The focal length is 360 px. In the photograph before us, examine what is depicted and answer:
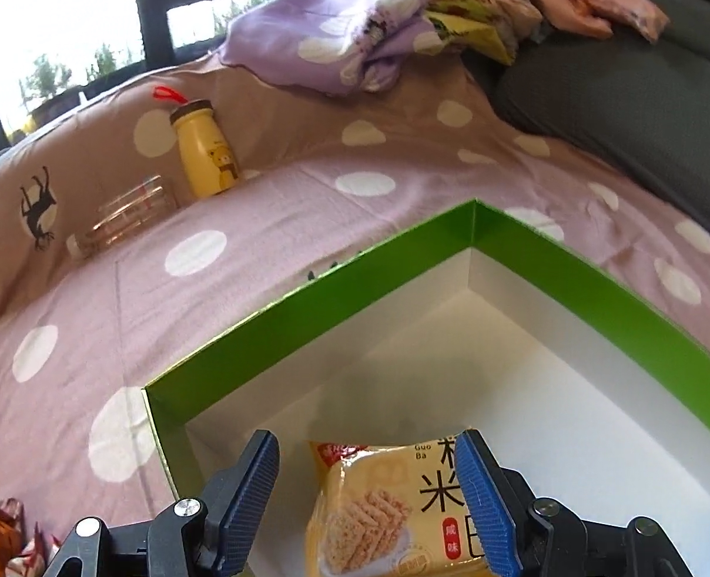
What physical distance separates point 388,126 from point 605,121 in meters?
0.376

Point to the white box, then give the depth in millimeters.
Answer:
(576, 411), 171 millimeters

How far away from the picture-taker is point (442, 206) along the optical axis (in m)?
0.361

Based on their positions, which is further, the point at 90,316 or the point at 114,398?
the point at 90,316

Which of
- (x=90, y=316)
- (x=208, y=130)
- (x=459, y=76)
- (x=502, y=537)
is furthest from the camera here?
(x=459, y=76)

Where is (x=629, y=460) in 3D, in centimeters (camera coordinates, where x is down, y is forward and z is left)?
(8.9, 14.1, -15.3)

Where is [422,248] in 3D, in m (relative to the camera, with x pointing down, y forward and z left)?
(-0.024, 0.213, -0.040)

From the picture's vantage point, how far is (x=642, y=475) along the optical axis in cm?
13.1

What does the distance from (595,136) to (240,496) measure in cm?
67.5

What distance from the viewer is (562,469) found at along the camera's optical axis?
14.8cm

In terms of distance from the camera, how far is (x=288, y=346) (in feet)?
0.617

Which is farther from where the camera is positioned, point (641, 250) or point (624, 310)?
point (641, 250)

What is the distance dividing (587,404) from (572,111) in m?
0.570

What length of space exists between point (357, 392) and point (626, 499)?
16.8cm

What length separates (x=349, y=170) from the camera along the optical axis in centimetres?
44.1

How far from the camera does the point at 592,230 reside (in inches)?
13.27

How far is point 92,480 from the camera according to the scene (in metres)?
0.165

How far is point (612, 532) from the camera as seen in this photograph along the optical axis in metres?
0.055
